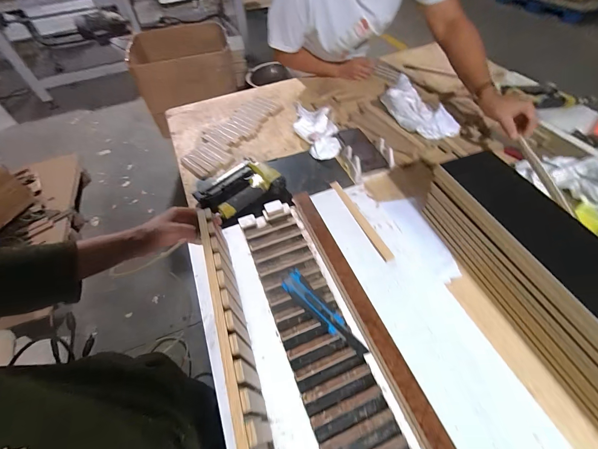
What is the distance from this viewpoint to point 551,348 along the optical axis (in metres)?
0.438

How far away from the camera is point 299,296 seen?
482 mm

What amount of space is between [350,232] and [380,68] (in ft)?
2.461

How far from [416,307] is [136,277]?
4.578 feet

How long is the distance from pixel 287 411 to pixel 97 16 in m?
2.818

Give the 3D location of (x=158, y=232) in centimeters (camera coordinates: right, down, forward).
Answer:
(-20.9, 1.2, 41.0)

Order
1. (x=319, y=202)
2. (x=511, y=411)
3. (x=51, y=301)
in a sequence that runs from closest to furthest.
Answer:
(x=51, y=301), (x=511, y=411), (x=319, y=202)

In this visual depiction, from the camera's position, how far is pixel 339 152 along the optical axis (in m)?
0.752

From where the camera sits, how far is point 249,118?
883 mm

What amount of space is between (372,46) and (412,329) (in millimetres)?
1111

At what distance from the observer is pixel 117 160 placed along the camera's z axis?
2025mm

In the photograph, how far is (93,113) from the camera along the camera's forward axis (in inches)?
87.03

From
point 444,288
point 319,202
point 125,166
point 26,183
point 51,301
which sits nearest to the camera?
point 51,301

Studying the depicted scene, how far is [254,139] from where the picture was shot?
32.37 inches

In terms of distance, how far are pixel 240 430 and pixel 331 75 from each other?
1.074m

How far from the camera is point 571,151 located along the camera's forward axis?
717 millimetres

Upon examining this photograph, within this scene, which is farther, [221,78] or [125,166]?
[125,166]

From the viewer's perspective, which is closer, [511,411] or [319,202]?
[511,411]

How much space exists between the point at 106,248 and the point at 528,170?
85.3 centimetres

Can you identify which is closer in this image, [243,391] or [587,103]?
[243,391]

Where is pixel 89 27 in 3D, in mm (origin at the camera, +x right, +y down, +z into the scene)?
(-1567, -1471, 2056)

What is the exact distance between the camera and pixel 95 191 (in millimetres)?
1794

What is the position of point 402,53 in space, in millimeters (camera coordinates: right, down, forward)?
(435, -718, 1157)
